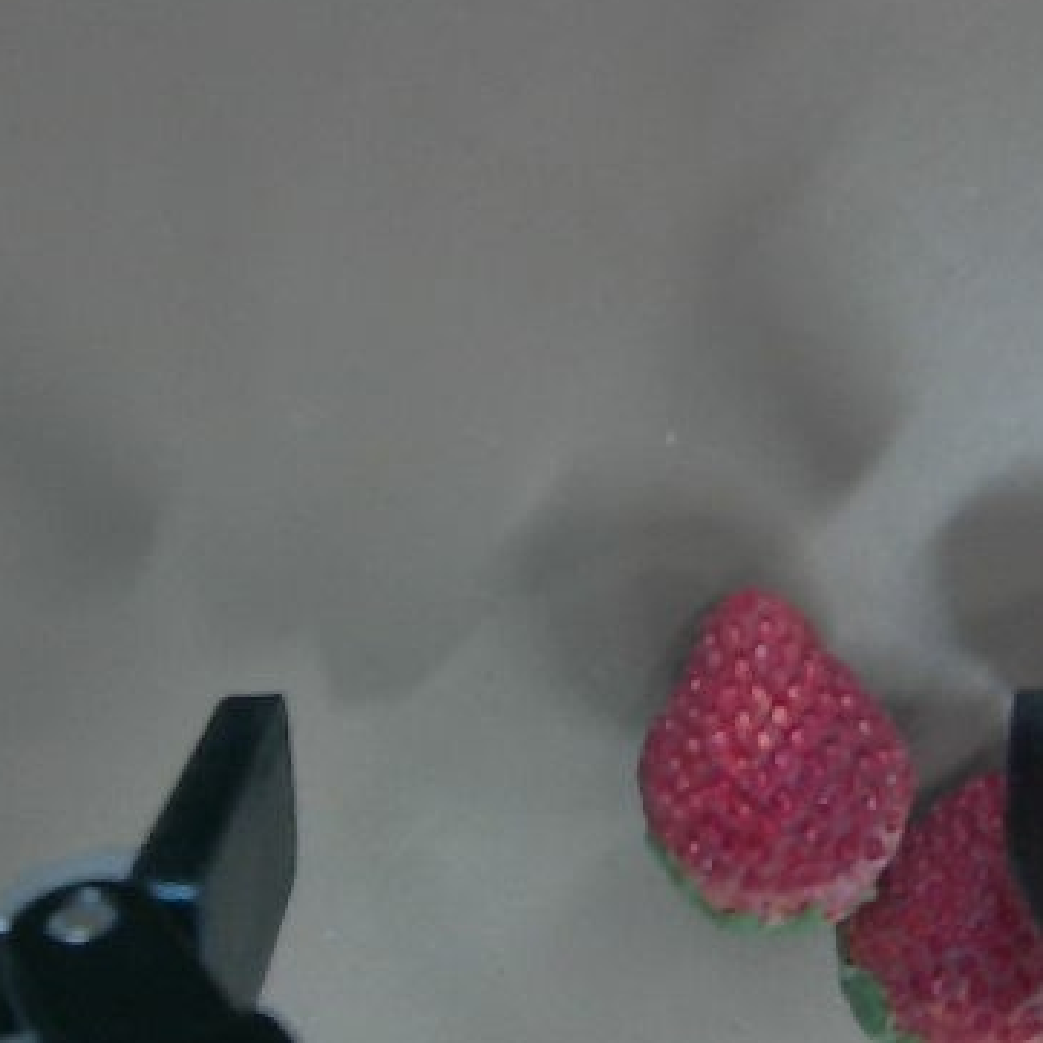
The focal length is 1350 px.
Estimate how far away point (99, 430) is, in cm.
14.5
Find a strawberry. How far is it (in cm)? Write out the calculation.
Position in the image: (773, 776)
Endpoints: (712, 912), (834, 661)
Apparent size = sqrt((834 - 712)^2 + (912 - 661)^2) = 279 px
Actual size ≈ 3.2 cm
Depth = focal length * actual size / apparent size = 1350 * 3.2 / 279 = 15.5 cm
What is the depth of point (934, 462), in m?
0.15
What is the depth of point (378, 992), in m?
0.20
